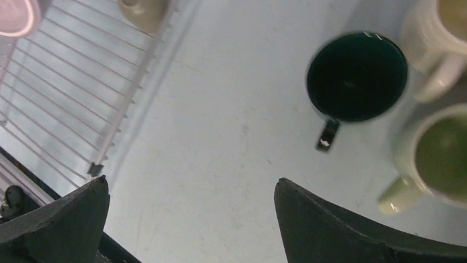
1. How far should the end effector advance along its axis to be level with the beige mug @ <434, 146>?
The beige mug @ <434, 146> is 12.1 cm ahead.
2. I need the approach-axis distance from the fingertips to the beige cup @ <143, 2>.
Approx. 28.4 cm.
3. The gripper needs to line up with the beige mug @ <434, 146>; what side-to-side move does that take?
27.0 cm to the right, approximately.
